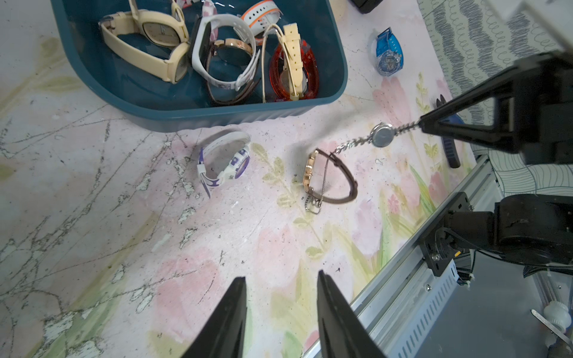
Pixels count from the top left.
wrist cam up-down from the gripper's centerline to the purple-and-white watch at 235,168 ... Up by 0.005 metres.
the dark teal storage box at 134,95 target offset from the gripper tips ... Left by 0.138 metres, then up by 0.065 metres, then forward by 0.136 metres.
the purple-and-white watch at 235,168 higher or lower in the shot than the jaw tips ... Higher.
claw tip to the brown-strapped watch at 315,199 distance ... 0.176 metres.
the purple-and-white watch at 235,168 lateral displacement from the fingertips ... Left by 0.045 metres.
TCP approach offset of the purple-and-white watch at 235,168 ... 0.113 metres.
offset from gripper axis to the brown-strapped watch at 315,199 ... Right by 0.043 metres, then down by 0.059 metres.
